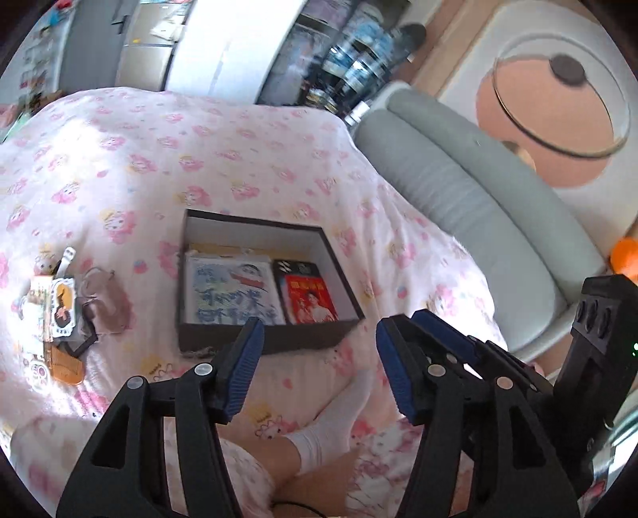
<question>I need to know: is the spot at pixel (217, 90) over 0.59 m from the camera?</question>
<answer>Yes</answer>
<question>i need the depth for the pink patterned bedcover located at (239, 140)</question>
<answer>Approximately 0.853 m</answer>
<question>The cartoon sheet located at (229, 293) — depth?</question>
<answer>Approximately 0.412 m</answer>
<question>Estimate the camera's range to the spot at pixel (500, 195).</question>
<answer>Approximately 0.771 m</answer>
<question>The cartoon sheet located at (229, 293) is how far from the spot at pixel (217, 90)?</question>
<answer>Approximately 1.849 m</answer>
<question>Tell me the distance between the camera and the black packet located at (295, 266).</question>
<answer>Approximately 0.533 m</answer>
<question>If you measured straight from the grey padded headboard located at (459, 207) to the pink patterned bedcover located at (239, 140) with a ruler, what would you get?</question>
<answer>Approximately 0.914 m</answer>
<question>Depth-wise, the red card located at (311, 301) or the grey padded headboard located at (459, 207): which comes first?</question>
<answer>The red card</answer>
